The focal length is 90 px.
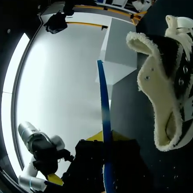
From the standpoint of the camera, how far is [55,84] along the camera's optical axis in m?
1.483

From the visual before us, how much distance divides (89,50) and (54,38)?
882mm

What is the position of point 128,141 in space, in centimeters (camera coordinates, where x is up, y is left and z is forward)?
(-4.3, -2.9, 7.8)

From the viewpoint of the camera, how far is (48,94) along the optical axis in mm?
1463

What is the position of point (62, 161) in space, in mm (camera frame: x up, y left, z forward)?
(-1177, 674, 1339)

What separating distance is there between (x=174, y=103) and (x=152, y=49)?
0.060m

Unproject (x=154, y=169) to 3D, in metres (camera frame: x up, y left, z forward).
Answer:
(-0.190, -0.140, 0.145)

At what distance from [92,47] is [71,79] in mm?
715

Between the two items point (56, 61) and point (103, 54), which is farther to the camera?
point (56, 61)

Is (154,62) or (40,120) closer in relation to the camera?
(154,62)

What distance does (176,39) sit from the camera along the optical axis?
2.57 inches

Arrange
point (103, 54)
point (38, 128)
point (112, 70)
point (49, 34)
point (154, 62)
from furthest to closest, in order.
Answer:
point (49, 34) > point (38, 128) > point (103, 54) > point (112, 70) > point (154, 62)

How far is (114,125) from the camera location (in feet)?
1.780

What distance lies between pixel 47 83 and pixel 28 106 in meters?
0.587

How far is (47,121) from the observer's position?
4.703ft

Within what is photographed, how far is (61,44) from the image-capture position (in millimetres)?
1542

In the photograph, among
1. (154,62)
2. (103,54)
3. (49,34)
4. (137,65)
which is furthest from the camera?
(49,34)

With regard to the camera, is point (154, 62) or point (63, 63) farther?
point (63, 63)

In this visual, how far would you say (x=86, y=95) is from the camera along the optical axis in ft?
4.993

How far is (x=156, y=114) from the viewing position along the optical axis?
0.454 feet

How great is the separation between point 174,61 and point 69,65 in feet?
5.380

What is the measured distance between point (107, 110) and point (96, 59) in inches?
63.66

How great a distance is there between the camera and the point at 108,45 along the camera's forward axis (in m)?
0.343
